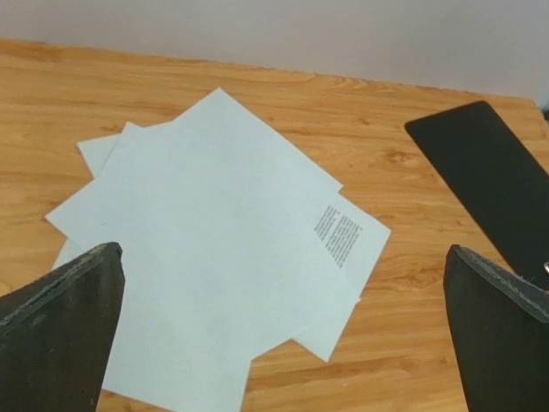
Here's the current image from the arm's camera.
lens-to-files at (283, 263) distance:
648 mm
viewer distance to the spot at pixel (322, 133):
787 mm
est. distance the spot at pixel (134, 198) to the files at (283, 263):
179 mm
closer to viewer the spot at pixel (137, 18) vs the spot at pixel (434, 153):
The spot at pixel (137, 18)
